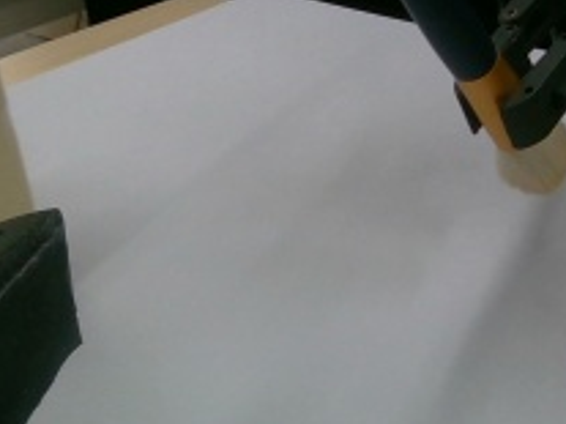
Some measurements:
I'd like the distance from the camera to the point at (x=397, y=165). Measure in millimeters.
381 millimeters.
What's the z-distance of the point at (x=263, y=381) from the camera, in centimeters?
24.5 centimeters.
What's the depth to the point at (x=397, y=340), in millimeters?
265 millimeters.
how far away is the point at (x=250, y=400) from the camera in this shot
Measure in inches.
9.4 inches.
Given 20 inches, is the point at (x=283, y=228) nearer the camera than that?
Yes.
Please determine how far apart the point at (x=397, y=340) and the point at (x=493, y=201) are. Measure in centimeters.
13.1 centimeters.
